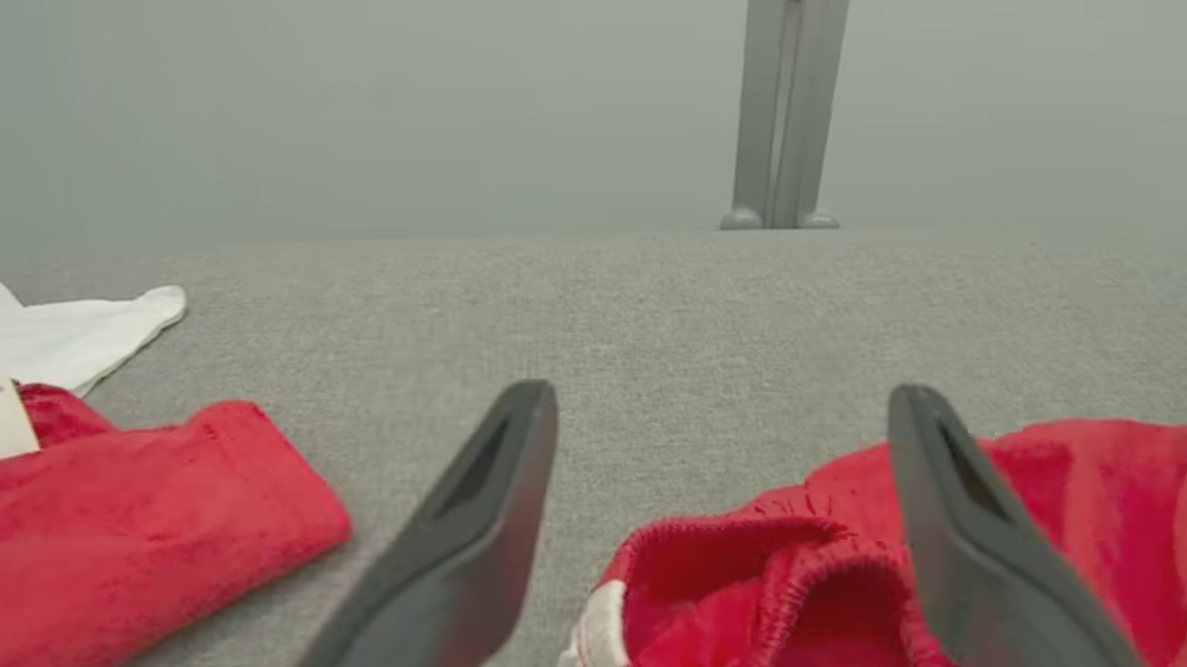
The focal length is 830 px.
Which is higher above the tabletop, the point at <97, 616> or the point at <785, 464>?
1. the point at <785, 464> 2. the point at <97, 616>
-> 2. the point at <97, 616>
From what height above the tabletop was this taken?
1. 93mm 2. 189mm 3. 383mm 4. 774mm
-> 2. 189mm
